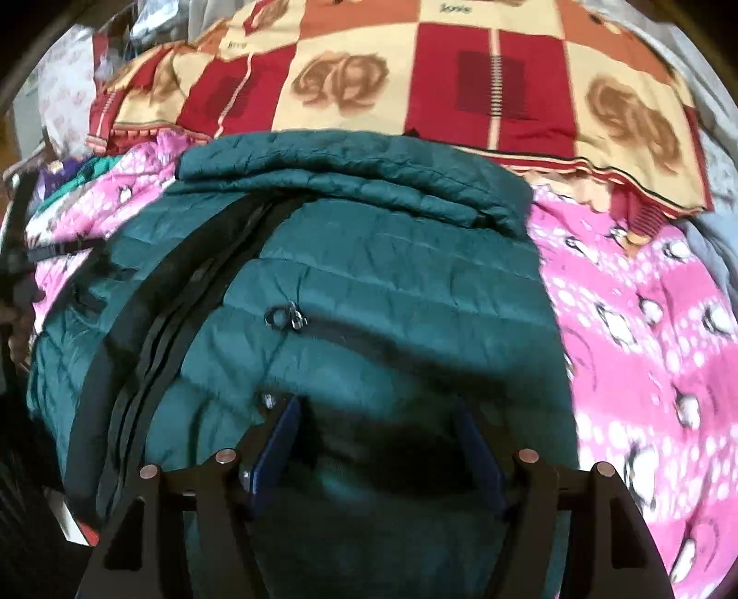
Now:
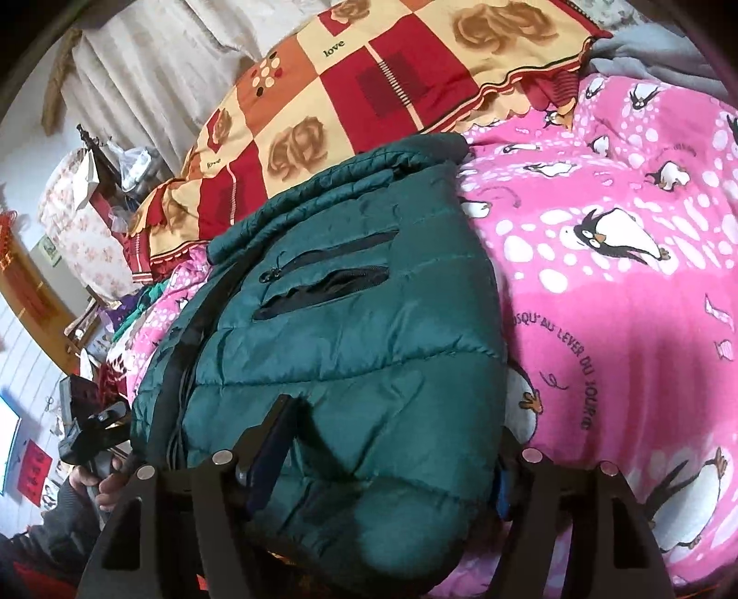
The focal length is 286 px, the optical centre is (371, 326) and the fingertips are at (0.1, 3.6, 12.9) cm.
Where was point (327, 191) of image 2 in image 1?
[382, 181]
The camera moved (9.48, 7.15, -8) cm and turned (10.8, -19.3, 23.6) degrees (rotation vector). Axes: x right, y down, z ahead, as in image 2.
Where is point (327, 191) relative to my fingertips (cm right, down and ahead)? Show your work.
Match in image 1: (382, 181)
Lens distortion: small
With the camera's turn undone = (382, 181) rotated by (-10.8, 19.3, -23.6) degrees = (428, 227)
Parallax in x = 428 - 327 = 101 px
Pixels from centre = 428 - 371 = 57 px
Depth = (focal length × move right - pixels from centre × move ahead) / parallax = (286 × 9.48 - 57 × (-8)) / 101 = (2711.28 - (-456)) / 101 = 3167.28 / 101 = 31.4 cm
Right of the camera ≈ -5.4 cm
Down from the camera ≈ -16.4 cm
From the fingertips = (right, down, depth) - fingertips = (-5.4, -16.4, 31.4) - (0.1, 3.6, 12.9) = (-5.5, -20.0, 18.5) cm
Between the fingers? no
